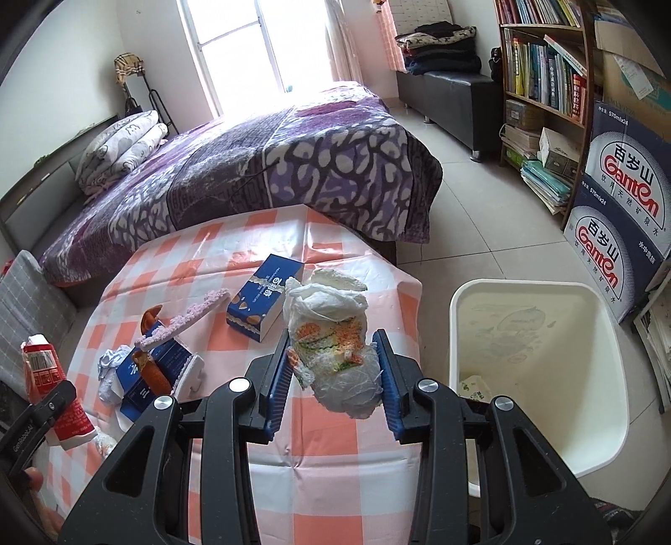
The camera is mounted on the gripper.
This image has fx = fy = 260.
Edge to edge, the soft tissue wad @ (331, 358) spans 3.1 centimeters.
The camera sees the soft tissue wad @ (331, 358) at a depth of 9.1 centimeters.
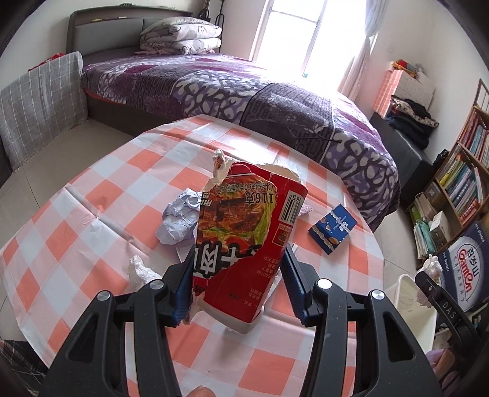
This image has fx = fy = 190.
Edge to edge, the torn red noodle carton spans 4.4 centimeters.
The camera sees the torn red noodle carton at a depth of 8.6 centimeters.
